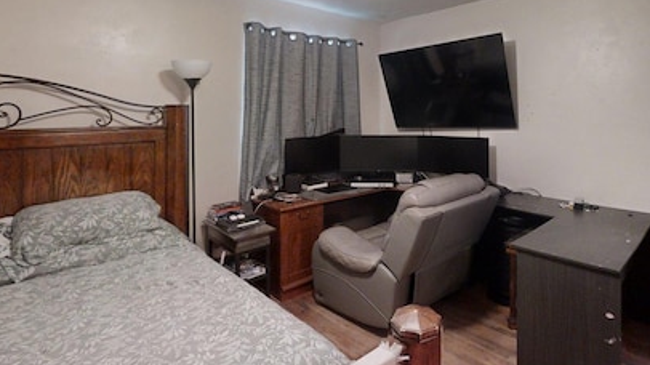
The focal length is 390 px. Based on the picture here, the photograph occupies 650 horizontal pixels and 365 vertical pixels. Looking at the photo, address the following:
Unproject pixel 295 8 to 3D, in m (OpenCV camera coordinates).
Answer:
(-0.23, -1.55, 3.43)

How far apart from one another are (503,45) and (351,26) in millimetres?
1602

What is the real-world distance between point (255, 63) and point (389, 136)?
132 cm

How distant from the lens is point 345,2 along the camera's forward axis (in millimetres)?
3294

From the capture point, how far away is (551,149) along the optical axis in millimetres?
2740

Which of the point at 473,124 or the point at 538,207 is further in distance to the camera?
the point at 473,124

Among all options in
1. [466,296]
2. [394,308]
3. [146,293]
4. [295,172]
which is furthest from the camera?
[295,172]

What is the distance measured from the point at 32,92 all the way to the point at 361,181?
91.6 inches

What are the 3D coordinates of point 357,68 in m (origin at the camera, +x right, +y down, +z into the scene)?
(0.36, -1.17, 3.84)

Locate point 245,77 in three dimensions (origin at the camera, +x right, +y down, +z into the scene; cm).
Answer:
(-60, -85, 322)

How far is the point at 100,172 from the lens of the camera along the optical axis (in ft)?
8.75

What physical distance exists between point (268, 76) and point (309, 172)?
89cm

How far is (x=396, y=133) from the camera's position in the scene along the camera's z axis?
4.02 metres

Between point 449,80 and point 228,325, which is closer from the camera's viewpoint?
point 228,325

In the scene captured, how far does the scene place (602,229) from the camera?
202 cm

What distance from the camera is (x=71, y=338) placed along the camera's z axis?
153cm

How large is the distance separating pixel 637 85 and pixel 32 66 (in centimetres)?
374

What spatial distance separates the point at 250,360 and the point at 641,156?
2620mm

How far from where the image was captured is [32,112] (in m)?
2.57

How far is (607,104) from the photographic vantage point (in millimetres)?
2377

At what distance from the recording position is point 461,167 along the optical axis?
10.3 feet

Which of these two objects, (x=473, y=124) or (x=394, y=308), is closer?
(x=394, y=308)

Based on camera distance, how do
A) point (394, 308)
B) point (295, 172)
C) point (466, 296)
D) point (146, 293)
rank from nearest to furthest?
1. point (146, 293)
2. point (394, 308)
3. point (466, 296)
4. point (295, 172)
